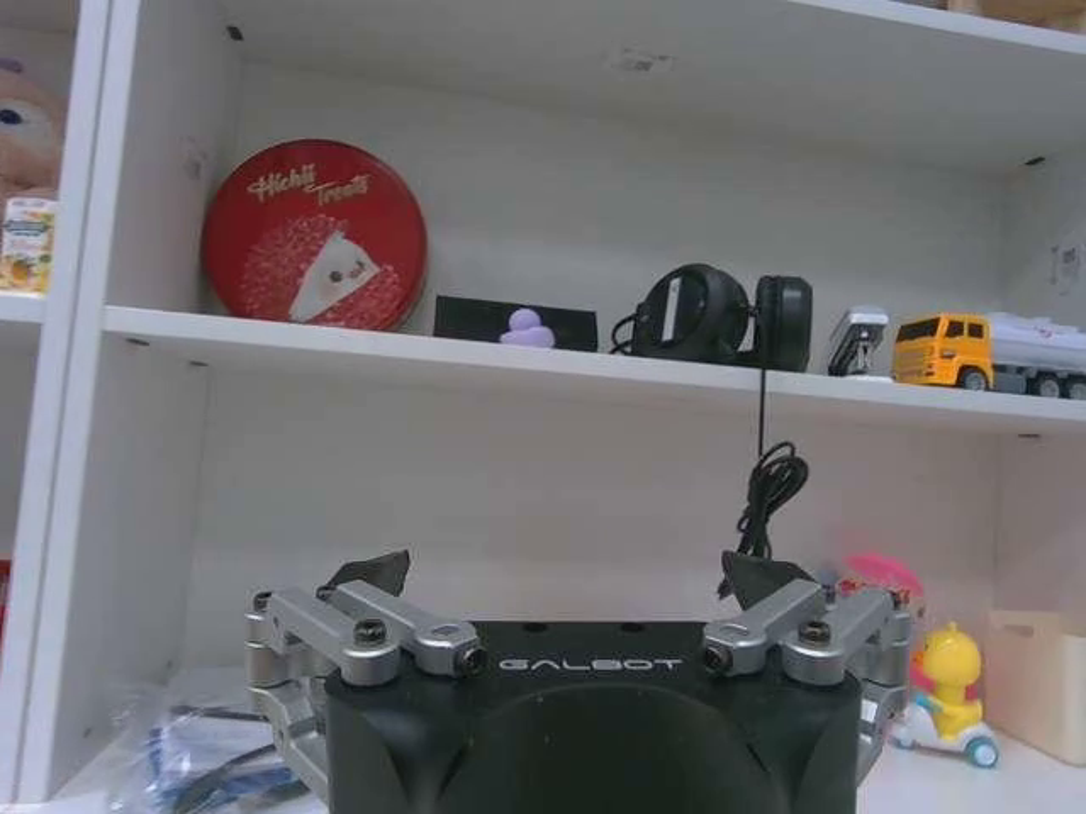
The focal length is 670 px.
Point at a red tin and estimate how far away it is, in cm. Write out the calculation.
Pixel: (314, 234)
Opposite edges: (204, 222), (425, 242)
Size in pixels = sqrt((425 - 204)^2 + (242 - 222)^2) = 222 px
Physical size ≈ 21.5 cm
Distance from the camera = focal length * physical size / size in pixels = 670 * 21.5 / 222 = 64.9 cm
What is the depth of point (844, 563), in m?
0.804
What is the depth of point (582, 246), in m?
0.776
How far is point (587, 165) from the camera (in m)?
0.780
